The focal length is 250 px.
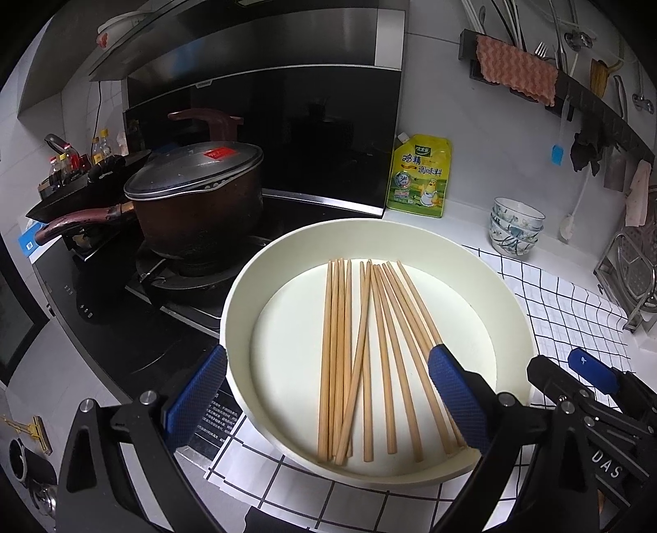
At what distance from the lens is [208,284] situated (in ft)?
0.88

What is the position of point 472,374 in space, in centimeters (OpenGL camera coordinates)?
(5.6, -3.9, -8.1)

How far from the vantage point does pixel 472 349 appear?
236mm

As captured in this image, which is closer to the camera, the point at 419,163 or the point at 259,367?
the point at 259,367

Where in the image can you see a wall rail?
(575, 86)

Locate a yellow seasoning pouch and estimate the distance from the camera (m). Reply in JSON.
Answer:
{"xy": [419, 176], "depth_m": 0.485}

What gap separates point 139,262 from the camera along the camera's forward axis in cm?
28.6

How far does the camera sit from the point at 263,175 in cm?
54.6

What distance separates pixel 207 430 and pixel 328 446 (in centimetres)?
11.1

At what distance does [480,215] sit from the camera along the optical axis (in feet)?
1.61

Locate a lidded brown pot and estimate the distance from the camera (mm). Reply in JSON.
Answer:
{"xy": [197, 205], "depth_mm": 233}

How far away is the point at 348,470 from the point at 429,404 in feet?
0.31

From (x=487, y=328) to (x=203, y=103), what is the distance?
28.46 inches

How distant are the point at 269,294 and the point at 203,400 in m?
0.20

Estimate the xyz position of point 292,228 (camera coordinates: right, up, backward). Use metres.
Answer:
(-0.066, 0.084, -0.454)

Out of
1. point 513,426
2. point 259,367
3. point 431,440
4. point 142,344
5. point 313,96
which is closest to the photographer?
point 513,426

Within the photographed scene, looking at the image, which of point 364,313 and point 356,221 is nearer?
point 364,313

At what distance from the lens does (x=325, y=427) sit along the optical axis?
0.17 metres

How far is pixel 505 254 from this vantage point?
1.351ft

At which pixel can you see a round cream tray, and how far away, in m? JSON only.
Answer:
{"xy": [509, 295], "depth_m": 0.222}

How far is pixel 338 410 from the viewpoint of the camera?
0.608 feet
